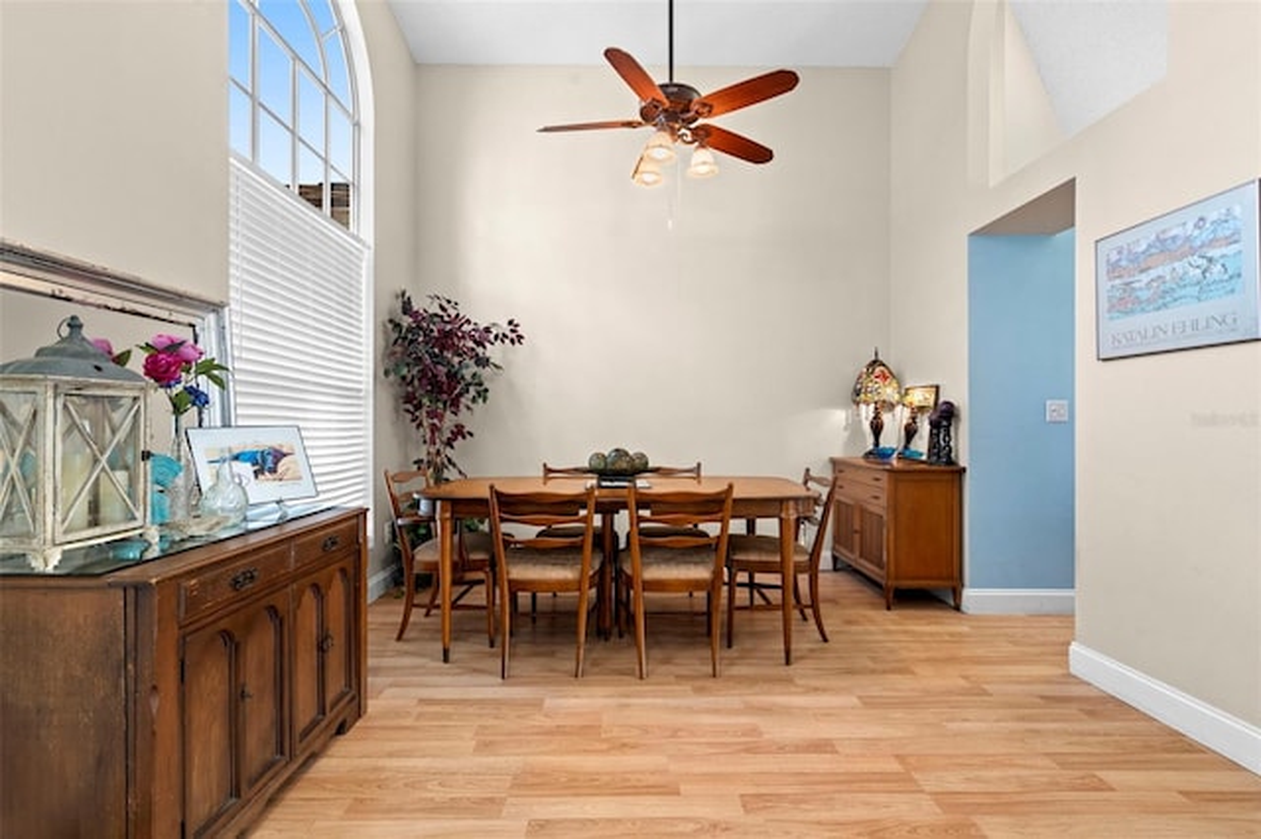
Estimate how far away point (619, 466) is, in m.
3.555
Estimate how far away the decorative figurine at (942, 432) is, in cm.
423.4
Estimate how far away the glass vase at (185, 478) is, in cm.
185.8
